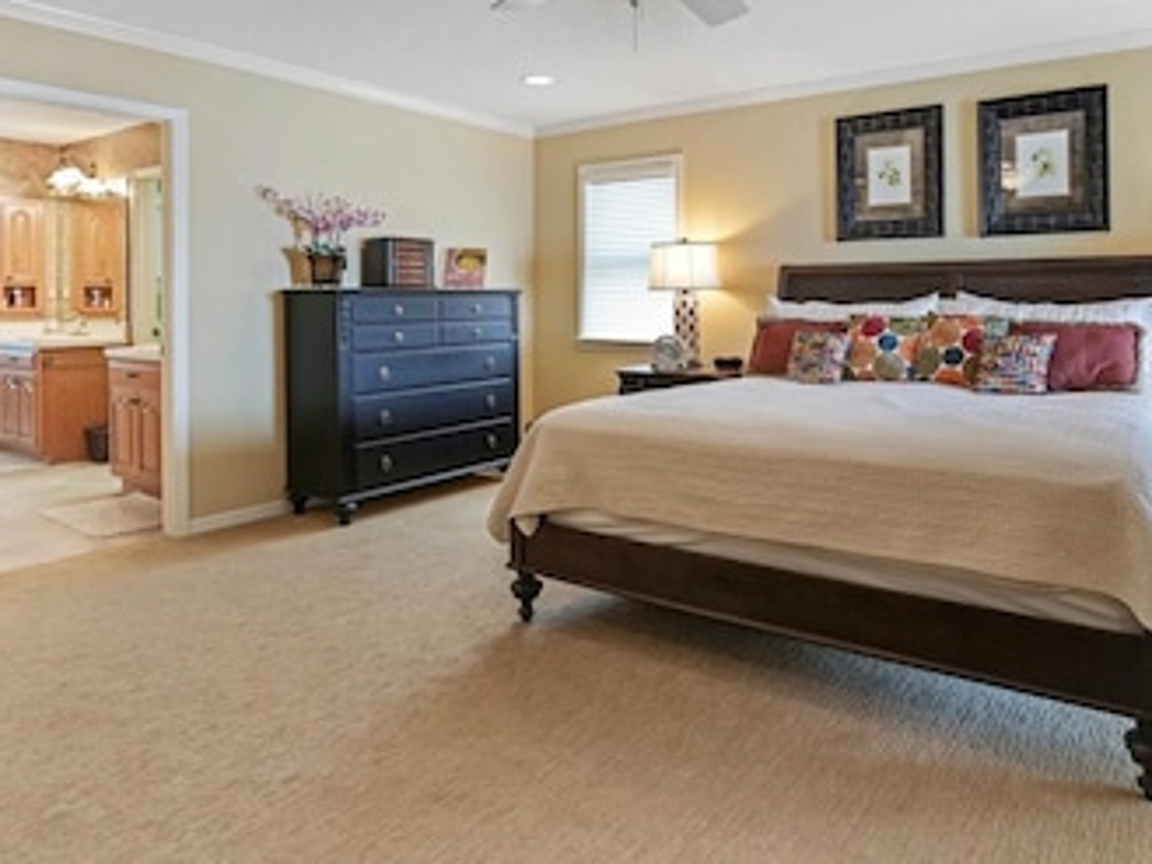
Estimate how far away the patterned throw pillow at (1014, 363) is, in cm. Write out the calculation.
Edges: (977, 363), (1049, 363)
Real size ≈ 31.9 cm
Size in the image = 1049 - 977 = 72 px
Focal length ≈ 860 px
Depth = focal length · real size / size in the image = 860 · 31.9 / 72 = 381.0 cm
